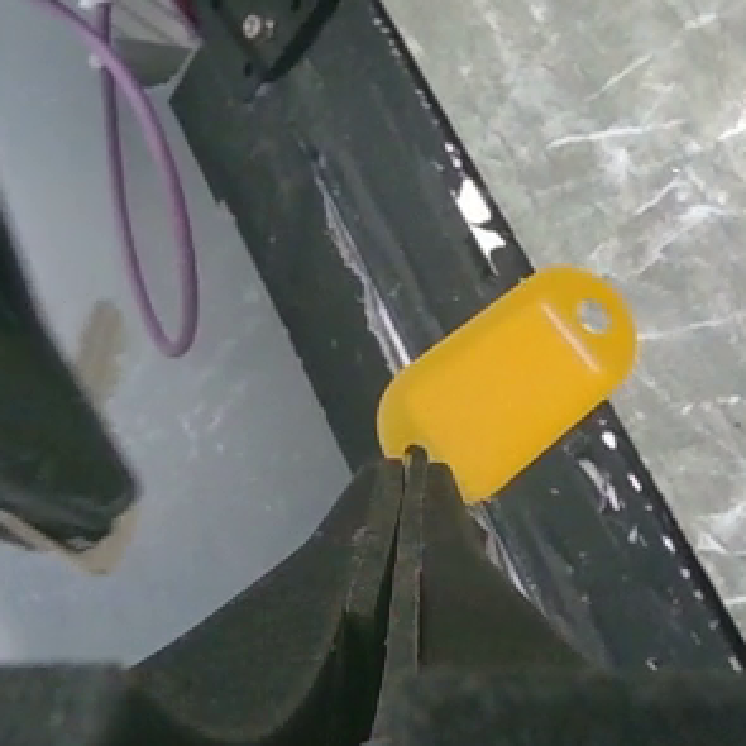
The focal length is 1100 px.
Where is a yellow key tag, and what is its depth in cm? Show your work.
Pixel: (522, 370)
Opposite edges: (461, 326), (556, 438)
Span in pixels = √((556 − 461)² + (438 − 326)²) = 147 px
True span ≈ 2.2 cm
Distance from the camera = focal length × true span / span in pixels = 1100 × 2.2 / 147 = 16.5 cm
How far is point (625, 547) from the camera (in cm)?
36.1
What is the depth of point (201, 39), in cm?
50.5
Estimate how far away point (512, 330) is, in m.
0.16
